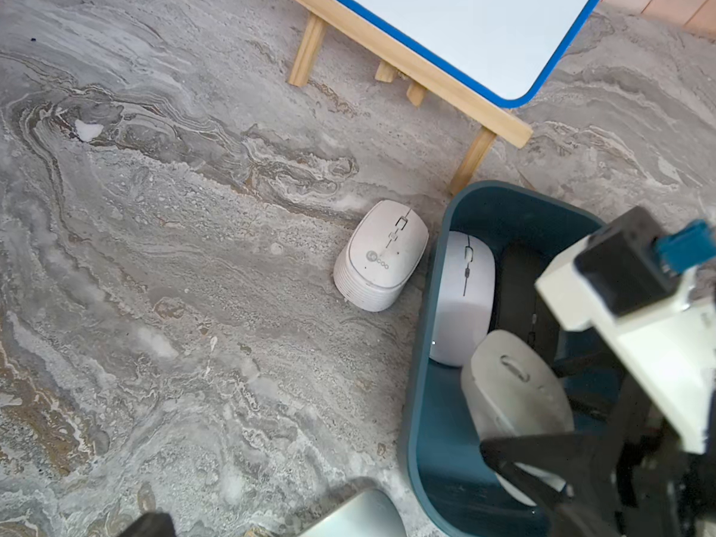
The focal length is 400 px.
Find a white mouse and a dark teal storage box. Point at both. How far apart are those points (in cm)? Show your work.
White mouse: at (466, 294), depth ≈ 31.5 cm
Dark teal storage box: at (498, 211), depth ≈ 32.7 cm
Difference across the image ≈ 7.0 cm
Depth difference = 32.7 − 31.5 = 1.2 cm
Distance = √(difference across the image² + depth difference²) = √(7.0² + 1.2²) = 7.1 cm
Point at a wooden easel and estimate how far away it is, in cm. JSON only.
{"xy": [402, 62], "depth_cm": 30.3}
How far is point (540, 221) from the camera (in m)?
0.330
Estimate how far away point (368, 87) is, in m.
0.391
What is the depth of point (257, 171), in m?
0.344
